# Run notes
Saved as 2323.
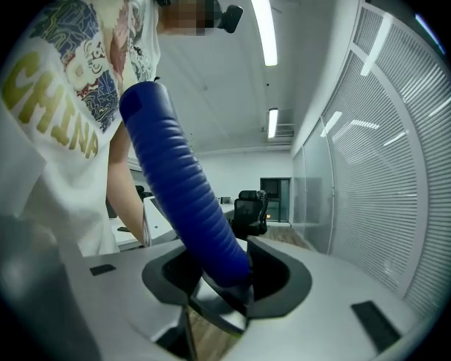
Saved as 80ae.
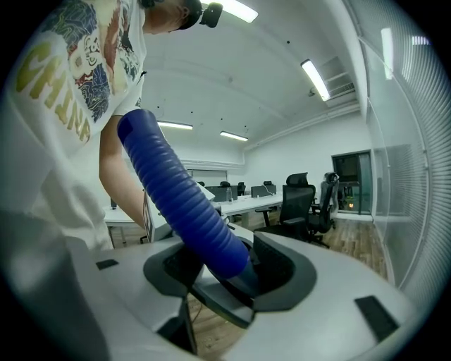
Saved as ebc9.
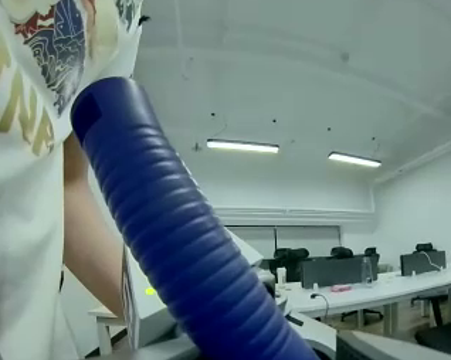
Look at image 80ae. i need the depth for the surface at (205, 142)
I'd estimate 4.67 m.
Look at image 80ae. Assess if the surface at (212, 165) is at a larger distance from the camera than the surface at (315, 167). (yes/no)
Yes.
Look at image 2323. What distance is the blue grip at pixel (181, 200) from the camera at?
About 0.06 m.
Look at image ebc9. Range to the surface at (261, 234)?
Roughly 4.93 m.
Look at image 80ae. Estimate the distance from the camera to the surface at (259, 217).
It's 3.47 m away.
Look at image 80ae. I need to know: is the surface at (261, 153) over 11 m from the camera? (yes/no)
No.
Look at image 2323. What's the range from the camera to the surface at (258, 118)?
Around 3.37 m.
